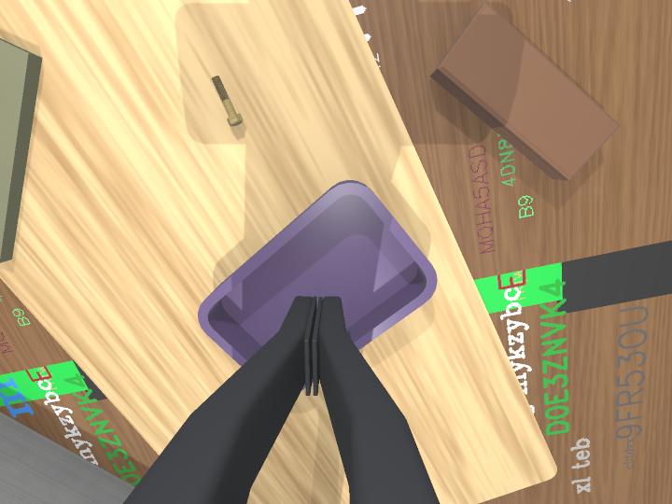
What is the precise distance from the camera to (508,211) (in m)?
0.16

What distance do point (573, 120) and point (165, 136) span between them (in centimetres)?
18.7

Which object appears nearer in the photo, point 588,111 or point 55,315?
point 588,111

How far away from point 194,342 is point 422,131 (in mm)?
174

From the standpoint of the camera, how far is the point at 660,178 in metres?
0.15

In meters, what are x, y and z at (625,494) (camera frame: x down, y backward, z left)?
(0.168, -0.211, -0.201)

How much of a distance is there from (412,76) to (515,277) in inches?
4.65

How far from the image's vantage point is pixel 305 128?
148mm

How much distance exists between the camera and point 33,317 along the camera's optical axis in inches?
7.23

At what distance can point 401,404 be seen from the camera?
0.19 m

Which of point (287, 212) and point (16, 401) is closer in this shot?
point (287, 212)

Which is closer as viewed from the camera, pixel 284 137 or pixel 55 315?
pixel 284 137

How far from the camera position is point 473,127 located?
147 mm

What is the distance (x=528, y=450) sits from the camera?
0.657ft

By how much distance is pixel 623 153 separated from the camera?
14.9 centimetres

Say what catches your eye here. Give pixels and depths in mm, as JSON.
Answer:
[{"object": "tray", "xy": [323, 268], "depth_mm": 165}, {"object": "block", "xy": [523, 95], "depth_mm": 129}, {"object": "bolt", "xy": [227, 103], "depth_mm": 141}]

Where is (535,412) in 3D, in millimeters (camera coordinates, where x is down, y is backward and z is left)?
(102, -193, -126)

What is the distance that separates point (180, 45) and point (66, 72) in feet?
0.19
